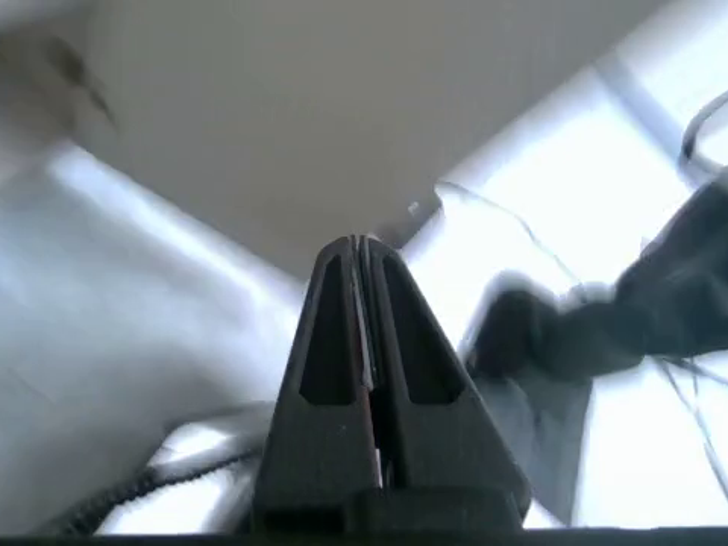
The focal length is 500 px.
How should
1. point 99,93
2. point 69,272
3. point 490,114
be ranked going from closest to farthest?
1. point 490,114
2. point 99,93
3. point 69,272

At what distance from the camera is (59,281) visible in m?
0.68

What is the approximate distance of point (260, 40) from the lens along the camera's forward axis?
17.71 inches

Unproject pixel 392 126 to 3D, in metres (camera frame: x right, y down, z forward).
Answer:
(0.026, -0.140, 0.476)

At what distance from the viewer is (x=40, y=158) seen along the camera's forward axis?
621mm

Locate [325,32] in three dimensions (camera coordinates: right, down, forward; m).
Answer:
(-0.034, -0.208, 0.427)

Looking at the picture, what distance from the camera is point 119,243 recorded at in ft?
2.48

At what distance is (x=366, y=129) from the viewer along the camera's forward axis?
1.599 feet

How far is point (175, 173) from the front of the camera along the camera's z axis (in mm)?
624

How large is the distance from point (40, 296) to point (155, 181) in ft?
0.77

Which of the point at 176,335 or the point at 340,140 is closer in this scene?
the point at 340,140

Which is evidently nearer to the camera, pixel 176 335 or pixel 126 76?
pixel 126 76

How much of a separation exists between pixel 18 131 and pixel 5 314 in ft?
0.81

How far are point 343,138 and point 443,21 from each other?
0.15m

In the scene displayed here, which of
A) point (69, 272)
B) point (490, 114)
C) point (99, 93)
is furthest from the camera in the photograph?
point (69, 272)

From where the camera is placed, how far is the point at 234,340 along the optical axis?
32.72 inches

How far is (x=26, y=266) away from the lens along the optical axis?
26.00 inches

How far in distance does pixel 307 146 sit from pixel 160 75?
0.17 m

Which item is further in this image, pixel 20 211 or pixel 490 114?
pixel 20 211

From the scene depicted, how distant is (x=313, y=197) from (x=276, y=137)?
85 millimetres

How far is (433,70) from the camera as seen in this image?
0.42 m

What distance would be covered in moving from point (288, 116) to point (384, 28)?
0.14 metres

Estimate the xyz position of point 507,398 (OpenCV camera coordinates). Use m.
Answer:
(0.127, 0.112, 0.454)
